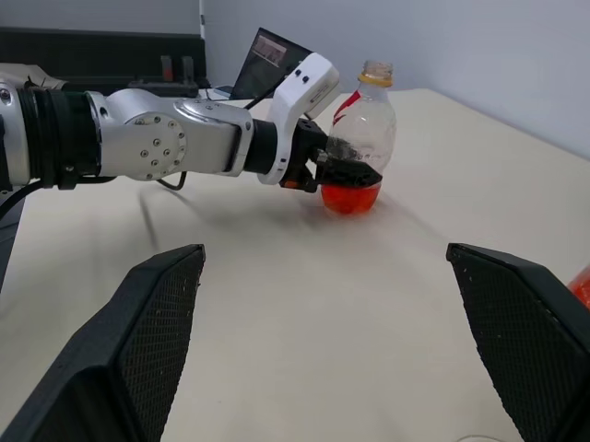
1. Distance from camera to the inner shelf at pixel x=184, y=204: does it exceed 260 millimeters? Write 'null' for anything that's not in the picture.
null
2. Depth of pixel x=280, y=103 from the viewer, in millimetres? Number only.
314
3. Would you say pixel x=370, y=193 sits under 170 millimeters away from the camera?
no
